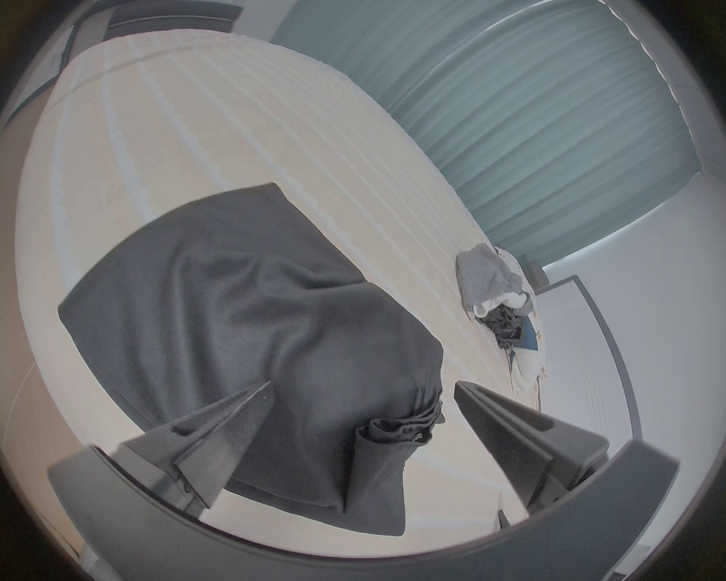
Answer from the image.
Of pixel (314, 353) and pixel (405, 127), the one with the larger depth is pixel (405, 127).
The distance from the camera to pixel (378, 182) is 35cm.
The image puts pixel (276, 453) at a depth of 10cm.
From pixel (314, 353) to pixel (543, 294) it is 152cm.
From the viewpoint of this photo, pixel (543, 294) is 102cm away.
